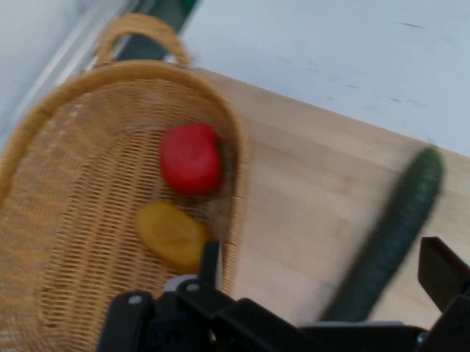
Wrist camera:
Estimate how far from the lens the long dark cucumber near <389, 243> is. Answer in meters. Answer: 0.404 meters
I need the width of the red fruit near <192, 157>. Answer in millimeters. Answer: 61 millimeters
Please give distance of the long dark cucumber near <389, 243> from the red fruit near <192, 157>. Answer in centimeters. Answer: 19.9 centimeters
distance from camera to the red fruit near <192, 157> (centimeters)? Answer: 42.8 centimeters
